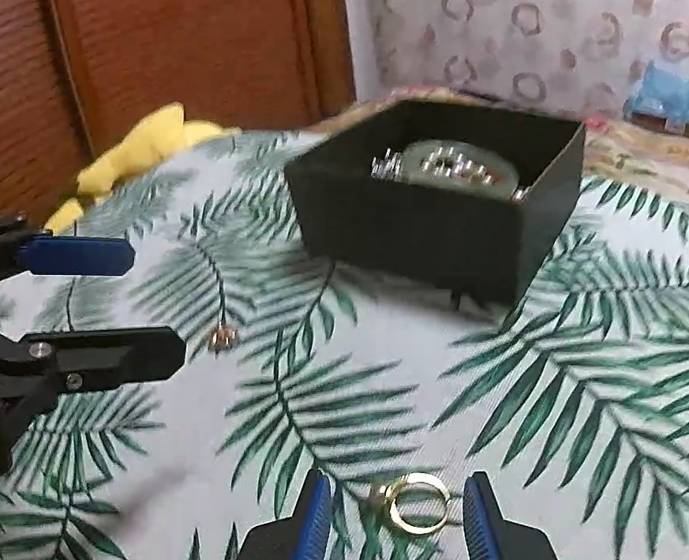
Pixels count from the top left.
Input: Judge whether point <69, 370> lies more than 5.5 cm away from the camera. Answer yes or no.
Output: Yes.
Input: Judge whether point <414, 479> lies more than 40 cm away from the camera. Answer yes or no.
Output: No.
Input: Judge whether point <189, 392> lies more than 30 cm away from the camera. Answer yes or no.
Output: No.
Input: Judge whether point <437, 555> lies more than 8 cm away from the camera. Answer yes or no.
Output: Yes.
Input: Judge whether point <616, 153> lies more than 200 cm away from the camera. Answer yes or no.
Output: No.
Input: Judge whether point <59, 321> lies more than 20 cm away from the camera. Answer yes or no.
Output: Yes.
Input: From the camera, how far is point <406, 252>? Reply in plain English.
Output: Maybe 23 cm.
